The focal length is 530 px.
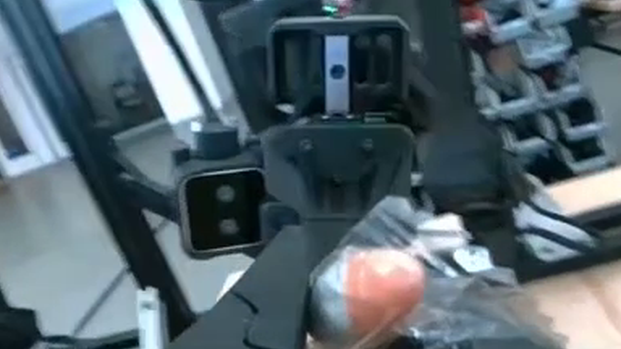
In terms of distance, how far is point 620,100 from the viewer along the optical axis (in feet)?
9.308

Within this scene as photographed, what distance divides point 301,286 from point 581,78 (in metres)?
2.252

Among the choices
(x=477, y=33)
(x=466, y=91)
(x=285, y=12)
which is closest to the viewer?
(x=285, y=12)

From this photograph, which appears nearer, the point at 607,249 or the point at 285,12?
the point at 285,12

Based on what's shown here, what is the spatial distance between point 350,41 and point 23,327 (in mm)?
618

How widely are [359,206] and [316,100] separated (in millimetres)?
48

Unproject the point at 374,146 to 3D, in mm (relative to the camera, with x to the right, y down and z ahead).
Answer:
(24, -11, 204)

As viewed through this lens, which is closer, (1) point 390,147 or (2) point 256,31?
(1) point 390,147

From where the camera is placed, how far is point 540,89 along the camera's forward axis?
2.045m

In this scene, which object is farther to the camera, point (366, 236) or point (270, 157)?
point (270, 157)

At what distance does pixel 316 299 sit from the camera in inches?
3.13

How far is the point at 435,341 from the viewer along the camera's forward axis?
63 millimetres

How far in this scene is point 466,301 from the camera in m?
0.074

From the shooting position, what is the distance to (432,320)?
6.8cm

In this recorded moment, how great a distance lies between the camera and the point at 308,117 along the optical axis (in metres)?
0.217

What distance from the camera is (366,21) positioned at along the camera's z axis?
0.667 ft

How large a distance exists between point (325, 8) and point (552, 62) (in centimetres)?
198.8

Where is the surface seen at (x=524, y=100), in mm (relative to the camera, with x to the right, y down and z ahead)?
(821, -285, 2066)

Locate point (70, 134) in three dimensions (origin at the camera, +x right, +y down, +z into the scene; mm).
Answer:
(-247, -41, 516)

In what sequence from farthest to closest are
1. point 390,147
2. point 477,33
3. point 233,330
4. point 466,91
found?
point 477,33, point 466,91, point 390,147, point 233,330

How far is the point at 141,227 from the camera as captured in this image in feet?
1.828

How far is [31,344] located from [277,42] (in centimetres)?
61.6

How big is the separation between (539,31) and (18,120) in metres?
4.103
